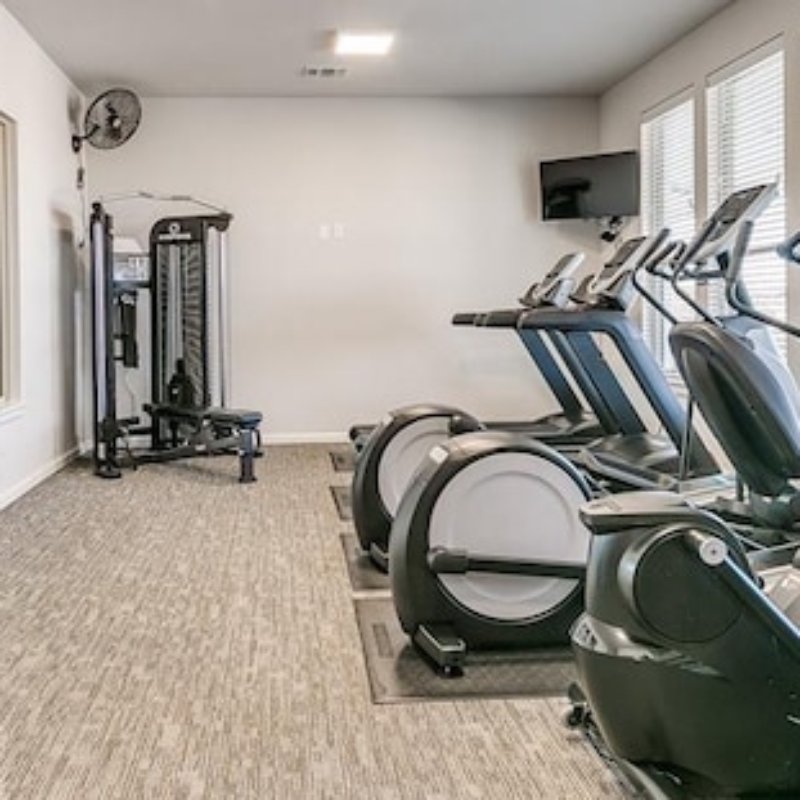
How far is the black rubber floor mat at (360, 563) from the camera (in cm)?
421.7
